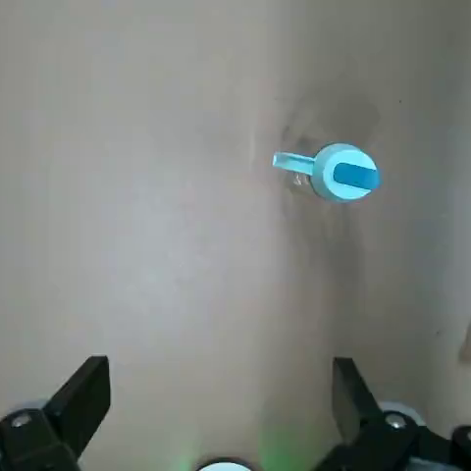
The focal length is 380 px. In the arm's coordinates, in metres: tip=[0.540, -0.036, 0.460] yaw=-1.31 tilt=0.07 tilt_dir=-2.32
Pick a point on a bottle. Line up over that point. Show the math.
Bottle: pixel (340, 175)
Going straight down, the gripper lands at: (232, 218)
Gap right in the picture ~ 0.118 m
Gap up in the picture ~ 0.070 m
Picture right, in the arm's axes = (cos(yaw), sin(yaw)) = (cos(-1.31), sin(-1.31)) = (0.258, -0.966)
Picture up, in the arm's axes = (-sin(yaw), cos(yaw)) = (0.966, 0.258)
Move = gap right * picture right + gap up * picture up = 0.118 * (0.258, -0.966) + 0.070 * (0.966, 0.258) = (0.098, -0.096) m
New position = tip + move = (0.540, -0.036) + (0.098, -0.096) = (0.638, -0.132) m
Length of the move = sqrt(0.098**2 + (-0.096)**2) = 0.137 m
Lined up already (within 0.02 m)? 0.137 >= 0.02, so no
